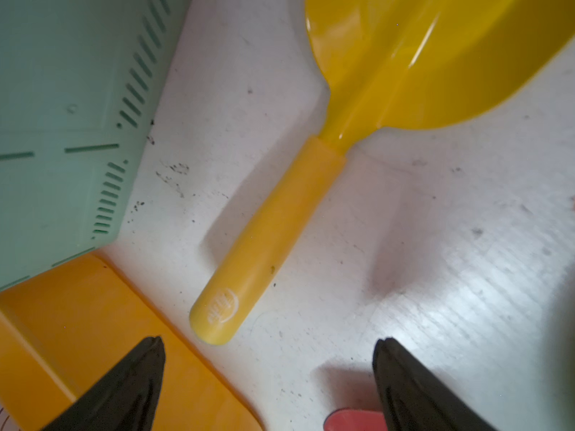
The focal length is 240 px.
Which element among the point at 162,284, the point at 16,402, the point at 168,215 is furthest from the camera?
the point at 16,402

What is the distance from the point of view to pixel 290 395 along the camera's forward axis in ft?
0.520

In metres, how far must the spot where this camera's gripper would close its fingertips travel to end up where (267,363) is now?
0.074

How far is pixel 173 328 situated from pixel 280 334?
0.312 feet

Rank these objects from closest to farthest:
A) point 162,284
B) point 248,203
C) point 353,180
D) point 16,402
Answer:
point 353,180
point 248,203
point 162,284
point 16,402

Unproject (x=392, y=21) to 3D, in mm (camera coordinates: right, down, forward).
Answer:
(34, -58, 80)

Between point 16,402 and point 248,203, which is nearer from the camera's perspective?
point 248,203

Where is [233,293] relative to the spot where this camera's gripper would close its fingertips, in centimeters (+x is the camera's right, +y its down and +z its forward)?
(-1.9, -1.8, 1.2)

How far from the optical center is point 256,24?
0.098 m

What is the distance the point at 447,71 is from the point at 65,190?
0.171m

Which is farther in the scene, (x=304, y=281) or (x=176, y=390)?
(x=176, y=390)

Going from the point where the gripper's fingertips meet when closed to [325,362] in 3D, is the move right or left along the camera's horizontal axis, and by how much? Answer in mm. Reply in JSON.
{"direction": "right", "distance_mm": 26}

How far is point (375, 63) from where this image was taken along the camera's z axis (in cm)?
8.4

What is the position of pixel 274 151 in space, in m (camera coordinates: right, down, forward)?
(-0.006, -0.028, 0.112)

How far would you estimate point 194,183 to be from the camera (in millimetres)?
134

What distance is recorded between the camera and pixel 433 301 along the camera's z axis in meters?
0.107

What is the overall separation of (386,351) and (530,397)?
70mm

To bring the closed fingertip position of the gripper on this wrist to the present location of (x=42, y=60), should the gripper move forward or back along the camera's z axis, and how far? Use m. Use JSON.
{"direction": "back", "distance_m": 0.017}

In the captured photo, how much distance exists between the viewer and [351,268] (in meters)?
0.116

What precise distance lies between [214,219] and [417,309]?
109mm

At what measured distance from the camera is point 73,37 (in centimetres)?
8.1

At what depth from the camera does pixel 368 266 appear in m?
0.113

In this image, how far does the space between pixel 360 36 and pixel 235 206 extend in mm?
87

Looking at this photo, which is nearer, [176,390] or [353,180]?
[353,180]

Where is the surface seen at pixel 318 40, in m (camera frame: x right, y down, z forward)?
(0.011, -0.057, 0.085)

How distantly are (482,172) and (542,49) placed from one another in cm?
3.4

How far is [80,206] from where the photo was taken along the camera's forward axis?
0.130 meters
